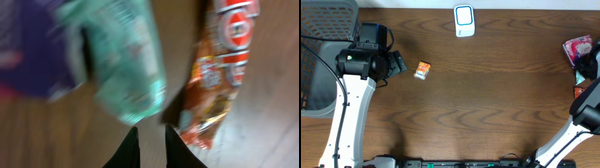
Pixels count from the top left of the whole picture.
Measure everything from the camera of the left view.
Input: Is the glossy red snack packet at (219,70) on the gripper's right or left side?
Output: right
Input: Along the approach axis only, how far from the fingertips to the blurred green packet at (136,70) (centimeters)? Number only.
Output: 3.3
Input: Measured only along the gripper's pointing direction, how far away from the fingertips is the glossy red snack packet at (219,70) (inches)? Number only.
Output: 2.4
